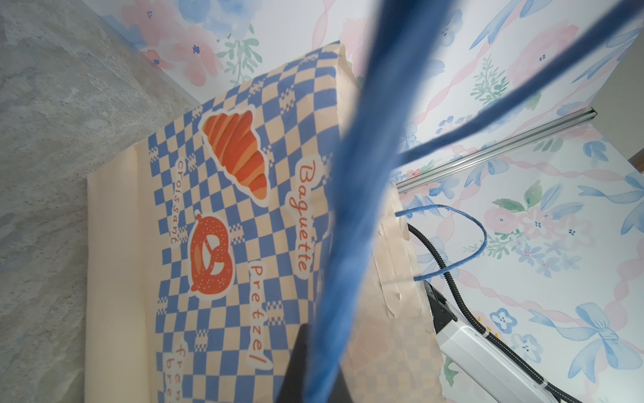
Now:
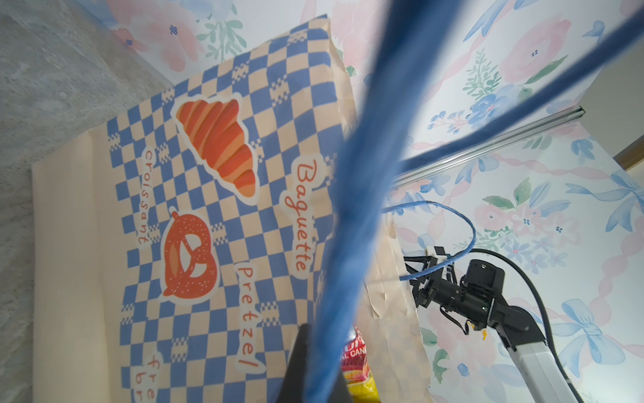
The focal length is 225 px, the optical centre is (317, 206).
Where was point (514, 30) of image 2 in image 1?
[520, 36]
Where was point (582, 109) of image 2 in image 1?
[593, 110]
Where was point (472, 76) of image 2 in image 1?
[479, 81]
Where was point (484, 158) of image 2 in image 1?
[494, 161]
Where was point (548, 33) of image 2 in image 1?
[555, 38]
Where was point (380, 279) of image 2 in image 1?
[395, 280]
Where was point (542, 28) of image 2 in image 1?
[549, 33]
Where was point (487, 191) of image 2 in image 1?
[497, 194]
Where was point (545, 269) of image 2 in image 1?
[558, 273]
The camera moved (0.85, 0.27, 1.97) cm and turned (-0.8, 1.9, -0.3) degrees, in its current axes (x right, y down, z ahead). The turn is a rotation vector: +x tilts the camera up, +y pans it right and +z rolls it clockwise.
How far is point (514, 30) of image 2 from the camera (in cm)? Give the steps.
Match in image 1: (520, 36)
Lens distortion: small, but non-square pixels can throw off triangulation
Depth by eye ≈ 49.1 cm
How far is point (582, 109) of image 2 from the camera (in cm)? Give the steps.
Match in image 1: (593, 110)
Lens distortion: small
With the camera's turn undone = (593, 110) rotated by (0.8, -1.9, 0.3) degrees = (577, 111)
Disparity in x = 577 − 582 = -5 px, too small to triangulate
Depth by eye ≈ 72.7 cm
